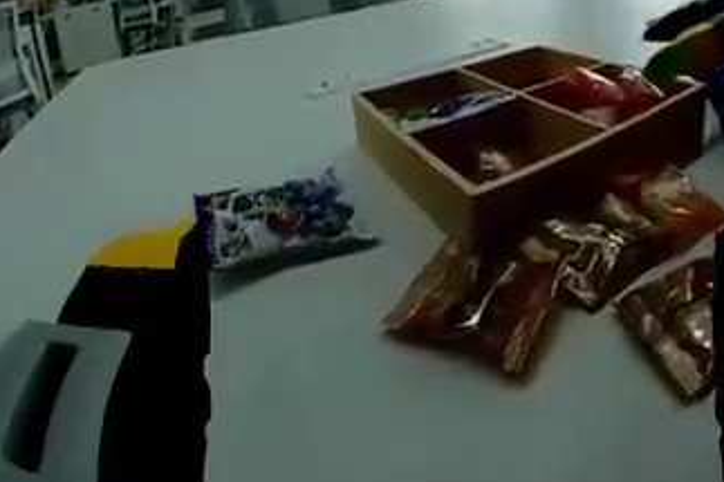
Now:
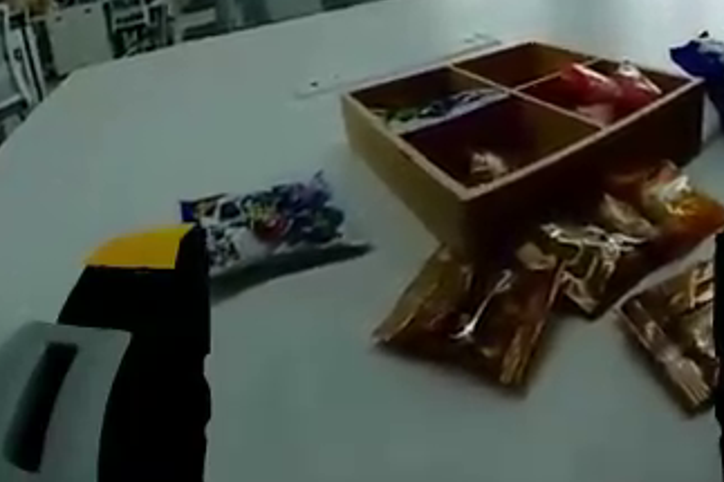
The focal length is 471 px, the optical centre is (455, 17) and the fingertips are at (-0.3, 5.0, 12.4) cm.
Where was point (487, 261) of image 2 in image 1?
[492, 254]
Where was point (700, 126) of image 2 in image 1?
[701, 129]
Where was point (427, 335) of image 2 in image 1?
[433, 323]
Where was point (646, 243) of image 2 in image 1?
[646, 240]
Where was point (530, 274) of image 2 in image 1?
[533, 267]
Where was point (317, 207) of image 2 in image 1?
[327, 202]
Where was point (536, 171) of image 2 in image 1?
[541, 169]
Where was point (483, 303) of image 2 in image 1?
[487, 294]
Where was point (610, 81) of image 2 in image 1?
[614, 84]
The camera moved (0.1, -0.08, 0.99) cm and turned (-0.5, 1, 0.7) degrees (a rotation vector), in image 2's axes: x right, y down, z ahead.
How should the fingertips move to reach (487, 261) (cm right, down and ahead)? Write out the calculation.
Match in image 1: (492, 254)
Lens distortion: noticeable, but triangulation still works here
Corrected for the turn = (492, 254) rotated by (0.5, -1, -0.7) degrees = (486, 248)
Parallax in y = 248 − 261 = -13 px
Pixels from centre = 248 − 17 = 231 px
Depth = (focal length × move down − pixels from centre × move ahead) / parallax = (471 × (-0.08) − 231 × 0.99) / (-13) = (-37.68 − 228.69) / (-13) = -266.37 / (-13) = 20.5 cm
Right of the camera ≈ 1.5 cm
Down from the camera ≈ 11.7 cm
From the fingertips = (right, down, depth) − fingertips = (1.5, 11.7, 20.5) − (-0.3, 5.0, 12.4) = (1.8, 6.7, 8.1) cm
Would the fingertips close on that exact spot? no
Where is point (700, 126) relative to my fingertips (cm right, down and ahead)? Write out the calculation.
Match in image 1: (701, 129)
Lens distortion: too large to triangulate
Depth ≈ 30.7 cm
Right of the camera ≈ 18.1 cm
Down from the camera ≈ 8.1 cm
From the fingertips = (right, down, depth) − fingertips = (18.1, 8.1, 30.7) − (-0.3, 5.0, 12.4) = (18.4, 3.1, 18.3) cm
Would the fingertips close on that exact spot? no
